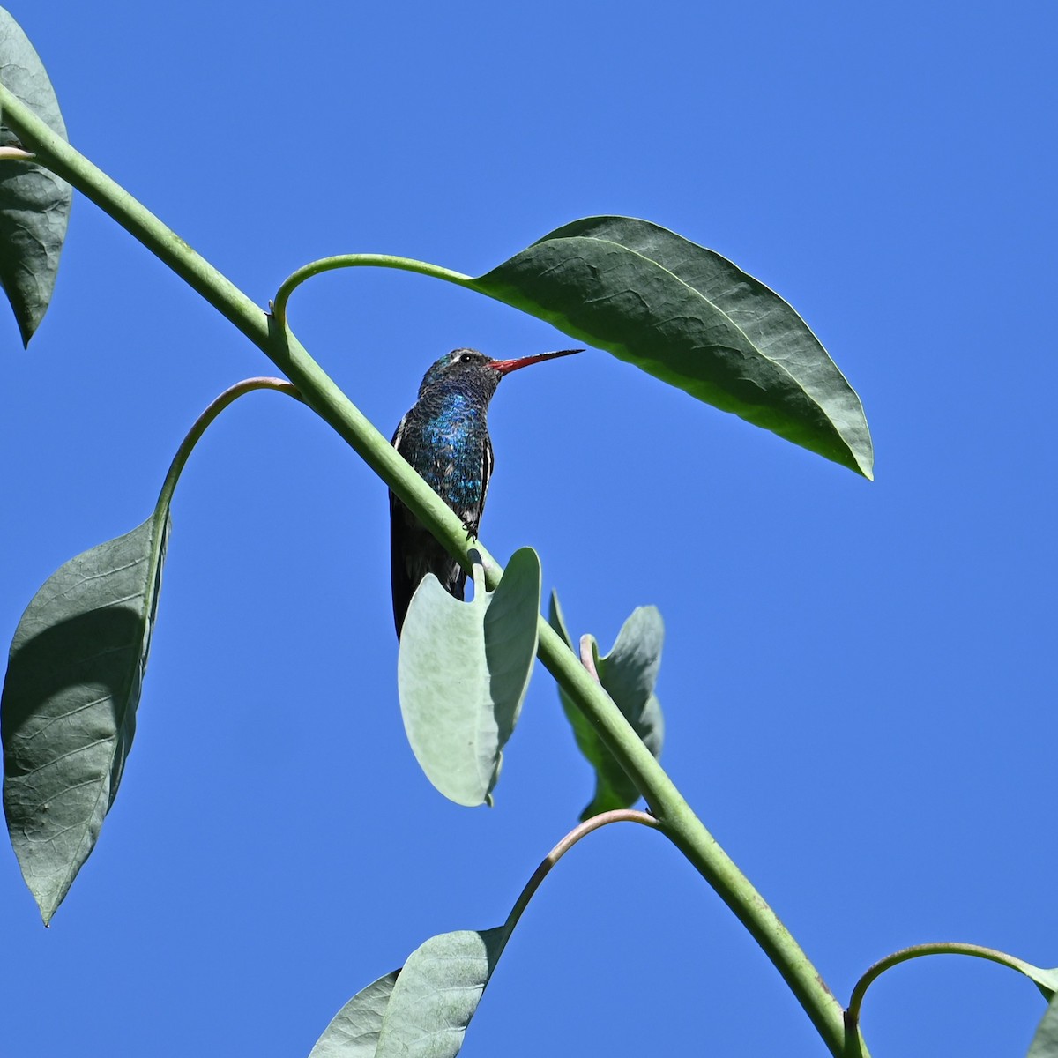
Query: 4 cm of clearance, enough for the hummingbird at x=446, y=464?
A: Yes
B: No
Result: A
